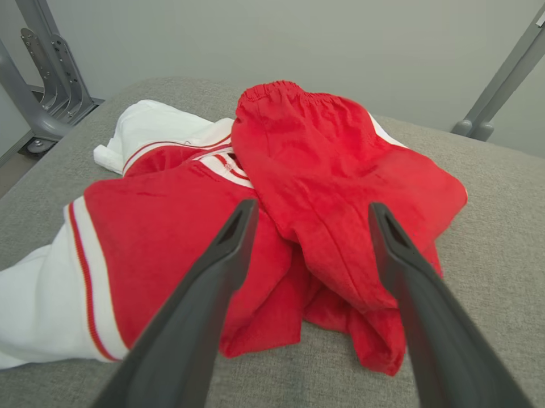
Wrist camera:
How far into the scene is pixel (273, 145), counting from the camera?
0.217 m.
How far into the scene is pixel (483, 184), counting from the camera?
0.274 m.
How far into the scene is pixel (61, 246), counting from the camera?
0.137 m.
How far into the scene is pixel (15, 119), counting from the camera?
0.572 m.
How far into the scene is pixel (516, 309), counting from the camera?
0.191 m.
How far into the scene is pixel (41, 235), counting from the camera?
0.214 m.
